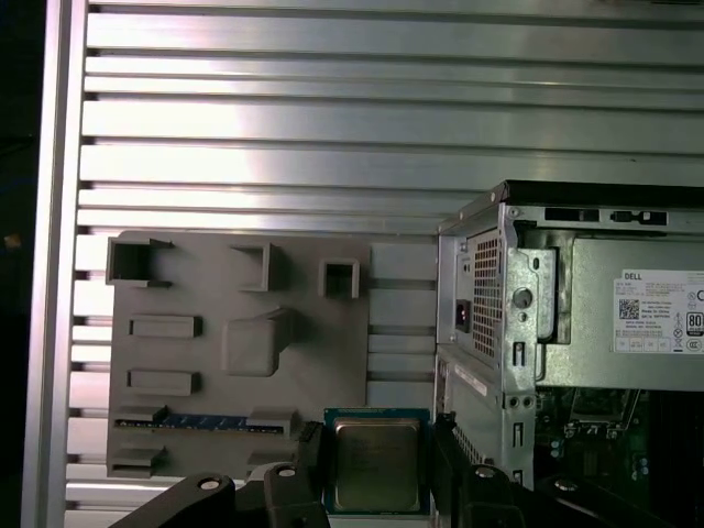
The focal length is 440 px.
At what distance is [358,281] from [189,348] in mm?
159

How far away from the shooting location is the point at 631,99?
0.38m

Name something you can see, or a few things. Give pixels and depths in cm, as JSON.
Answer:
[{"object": "cpu", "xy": [378, 462], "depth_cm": 14.9}]

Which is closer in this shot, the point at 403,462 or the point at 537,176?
the point at 403,462

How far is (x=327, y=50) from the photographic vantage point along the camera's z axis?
38.7 cm

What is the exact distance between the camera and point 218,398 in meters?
0.37

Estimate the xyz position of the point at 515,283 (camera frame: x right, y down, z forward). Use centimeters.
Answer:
(7.9, 0.6, 20.7)

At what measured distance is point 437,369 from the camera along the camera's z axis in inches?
14.25

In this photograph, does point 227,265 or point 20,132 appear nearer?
point 227,265

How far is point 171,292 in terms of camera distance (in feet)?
1.23

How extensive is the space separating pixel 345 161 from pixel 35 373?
0.33 m

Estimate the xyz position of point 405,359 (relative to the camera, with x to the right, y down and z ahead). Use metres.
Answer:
(0.048, 0.077, 0.378)

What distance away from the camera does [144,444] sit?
368mm

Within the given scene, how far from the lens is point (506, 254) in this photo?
0.21 m

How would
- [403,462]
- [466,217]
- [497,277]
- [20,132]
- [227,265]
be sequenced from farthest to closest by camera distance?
1. [20,132]
2. [227,265]
3. [466,217]
4. [497,277]
5. [403,462]

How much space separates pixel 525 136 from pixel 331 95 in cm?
17.5

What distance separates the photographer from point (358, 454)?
149mm

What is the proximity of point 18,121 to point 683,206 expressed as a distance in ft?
5.23
